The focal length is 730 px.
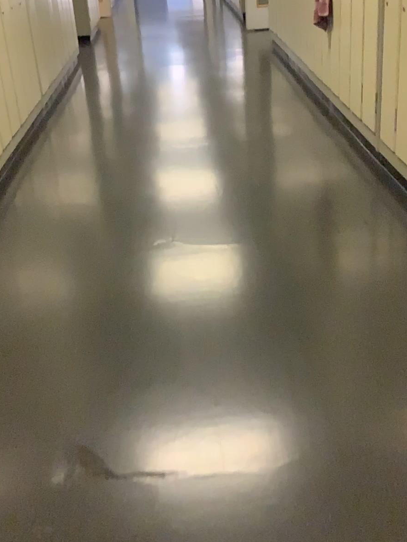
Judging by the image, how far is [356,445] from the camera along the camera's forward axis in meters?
2.18

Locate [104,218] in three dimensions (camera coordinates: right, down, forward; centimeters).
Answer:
(-53, -28, 394)

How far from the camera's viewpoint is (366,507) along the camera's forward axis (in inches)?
77.2

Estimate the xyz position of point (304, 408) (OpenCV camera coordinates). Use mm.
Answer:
(323, 436, 2361)

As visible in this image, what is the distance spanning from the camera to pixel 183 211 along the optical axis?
12.9 ft

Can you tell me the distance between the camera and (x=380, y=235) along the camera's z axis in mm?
3473

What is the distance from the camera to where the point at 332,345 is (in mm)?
2669

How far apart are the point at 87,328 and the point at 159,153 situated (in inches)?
88.8

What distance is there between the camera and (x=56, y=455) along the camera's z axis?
225 centimetres

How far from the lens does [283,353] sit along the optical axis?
8.72ft

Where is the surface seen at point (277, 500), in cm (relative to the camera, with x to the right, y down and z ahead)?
(20, 62, 200)

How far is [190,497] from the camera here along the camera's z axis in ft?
6.70

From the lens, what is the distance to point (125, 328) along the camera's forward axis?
2888mm

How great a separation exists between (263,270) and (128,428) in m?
1.15
